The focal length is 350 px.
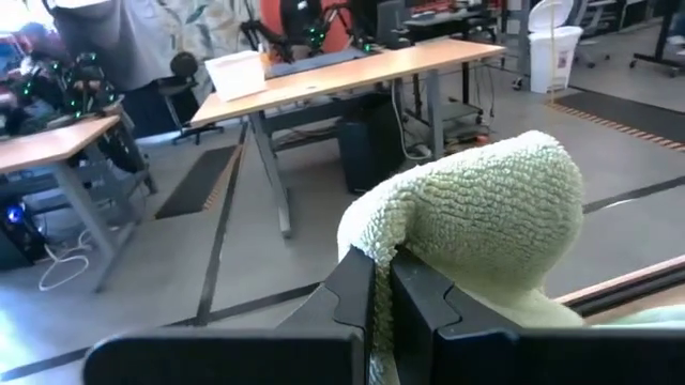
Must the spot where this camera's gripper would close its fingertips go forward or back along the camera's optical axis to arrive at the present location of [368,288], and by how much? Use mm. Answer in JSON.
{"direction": "back", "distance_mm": 35}

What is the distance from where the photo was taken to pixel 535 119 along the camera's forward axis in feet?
10.014

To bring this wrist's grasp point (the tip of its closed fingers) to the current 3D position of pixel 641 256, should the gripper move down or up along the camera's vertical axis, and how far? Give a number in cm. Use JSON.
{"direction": "down", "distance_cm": 25.7}

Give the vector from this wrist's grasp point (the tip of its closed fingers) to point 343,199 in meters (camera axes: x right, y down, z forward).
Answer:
(-0.028, 0.005, 2.397)

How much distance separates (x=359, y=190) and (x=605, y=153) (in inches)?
67.95

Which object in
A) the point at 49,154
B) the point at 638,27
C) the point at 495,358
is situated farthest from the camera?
the point at 638,27

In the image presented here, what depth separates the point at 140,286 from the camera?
2.073 metres

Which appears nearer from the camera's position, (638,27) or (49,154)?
(49,154)

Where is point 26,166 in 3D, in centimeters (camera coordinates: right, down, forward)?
(-163.9, -15.4, 176.2)

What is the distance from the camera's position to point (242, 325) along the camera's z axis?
65.08 inches

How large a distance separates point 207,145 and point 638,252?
410.2 centimetres

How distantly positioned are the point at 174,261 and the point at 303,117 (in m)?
1.374

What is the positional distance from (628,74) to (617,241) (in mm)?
2871

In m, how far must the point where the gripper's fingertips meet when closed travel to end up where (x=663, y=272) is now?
0.606

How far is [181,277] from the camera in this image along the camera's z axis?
2.072 m

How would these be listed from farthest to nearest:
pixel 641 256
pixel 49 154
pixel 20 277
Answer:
pixel 20 277, pixel 49 154, pixel 641 256

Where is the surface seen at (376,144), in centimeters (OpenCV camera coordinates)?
(20.5, -34.3, 232.7)

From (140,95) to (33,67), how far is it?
1831mm

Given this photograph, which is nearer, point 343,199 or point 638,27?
point 343,199

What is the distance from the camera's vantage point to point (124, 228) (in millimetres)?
2660

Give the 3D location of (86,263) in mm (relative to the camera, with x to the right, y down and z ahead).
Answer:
(-1824, 475, 2413)

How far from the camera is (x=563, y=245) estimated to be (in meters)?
0.106

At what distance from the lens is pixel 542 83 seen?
3533 mm

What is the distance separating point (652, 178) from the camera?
2050mm

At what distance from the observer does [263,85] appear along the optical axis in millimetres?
2163

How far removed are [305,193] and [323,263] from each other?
0.874 m

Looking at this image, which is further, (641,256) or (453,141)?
(453,141)
